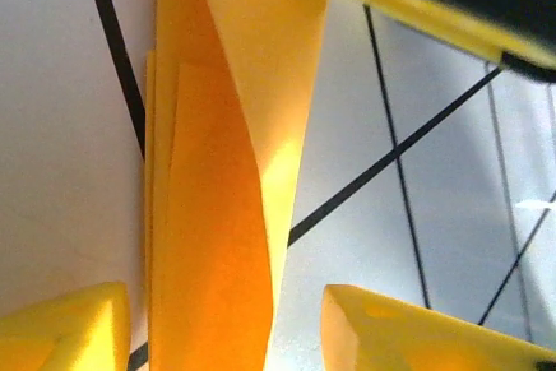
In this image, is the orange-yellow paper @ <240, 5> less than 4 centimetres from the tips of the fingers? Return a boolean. False
